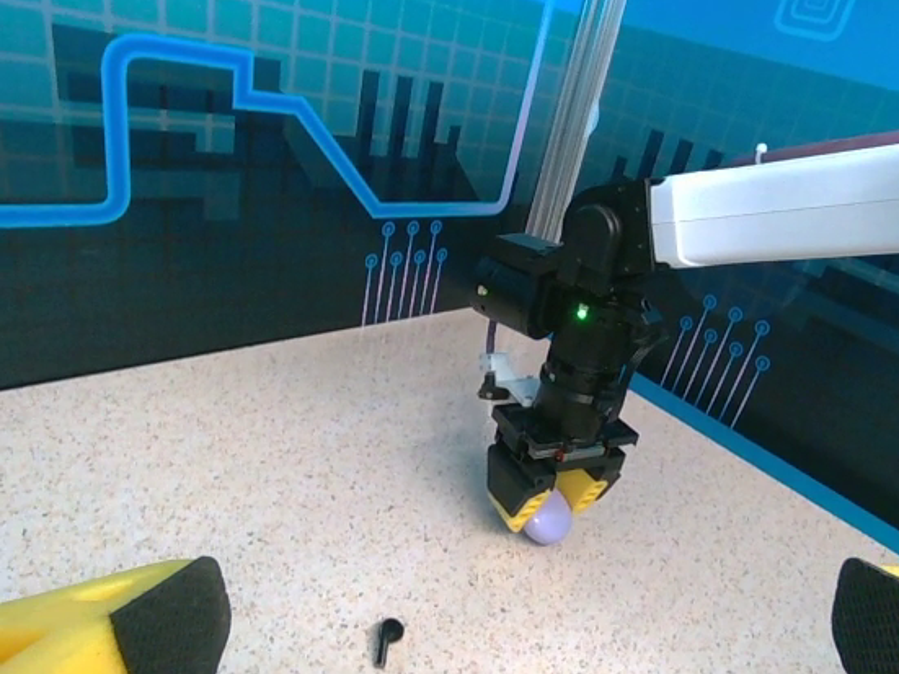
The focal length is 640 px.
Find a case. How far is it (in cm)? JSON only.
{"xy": [552, 521], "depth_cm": 51.1}
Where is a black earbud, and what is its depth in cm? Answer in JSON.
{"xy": [387, 638], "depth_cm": 40.5}
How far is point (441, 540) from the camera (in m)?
0.504
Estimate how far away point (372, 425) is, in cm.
61.9
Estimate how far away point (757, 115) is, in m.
0.715
